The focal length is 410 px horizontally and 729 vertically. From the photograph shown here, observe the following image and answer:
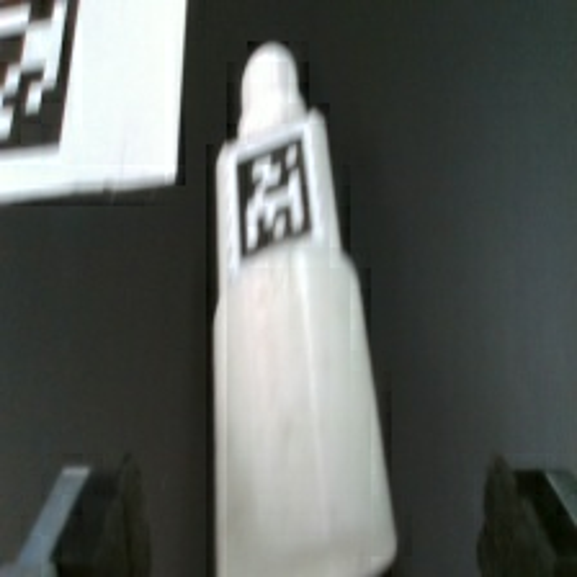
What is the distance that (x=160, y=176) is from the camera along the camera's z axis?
16.0 centimetres

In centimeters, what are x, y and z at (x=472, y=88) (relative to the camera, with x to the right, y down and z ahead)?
(6.8, -4.1, 15.3)

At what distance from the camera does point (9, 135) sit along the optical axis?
173 millimetres

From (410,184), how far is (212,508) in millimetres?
94

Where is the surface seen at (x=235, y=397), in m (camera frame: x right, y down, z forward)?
(-0.013, 0.015, 0.095)

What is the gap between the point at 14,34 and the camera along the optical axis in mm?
184

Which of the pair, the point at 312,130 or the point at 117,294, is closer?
the point at 312,130

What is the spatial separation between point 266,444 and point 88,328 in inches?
3.61

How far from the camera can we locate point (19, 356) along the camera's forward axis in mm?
151

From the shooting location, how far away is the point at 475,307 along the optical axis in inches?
5.35

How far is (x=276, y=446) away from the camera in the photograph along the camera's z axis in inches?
3.57

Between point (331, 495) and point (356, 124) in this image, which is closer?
point (331, 495)

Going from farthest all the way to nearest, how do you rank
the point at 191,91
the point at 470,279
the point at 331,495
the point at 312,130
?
the point at 191,91 > the point at 470,279 > the point at 312,130 > the point at 331,495

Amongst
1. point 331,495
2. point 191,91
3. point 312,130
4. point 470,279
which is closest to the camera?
point 331,495

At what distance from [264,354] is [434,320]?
0.222ft

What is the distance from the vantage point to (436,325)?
5.36 inches

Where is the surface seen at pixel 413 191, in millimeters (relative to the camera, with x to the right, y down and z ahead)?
(44, -19, 147)

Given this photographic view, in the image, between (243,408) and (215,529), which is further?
(215,529)

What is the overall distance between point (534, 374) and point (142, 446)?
12.9 centimetres

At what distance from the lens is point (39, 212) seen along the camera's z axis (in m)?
0.163

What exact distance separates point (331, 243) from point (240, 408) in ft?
0.109

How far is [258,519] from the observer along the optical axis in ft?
0.294

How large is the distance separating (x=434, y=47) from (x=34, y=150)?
0.537ft
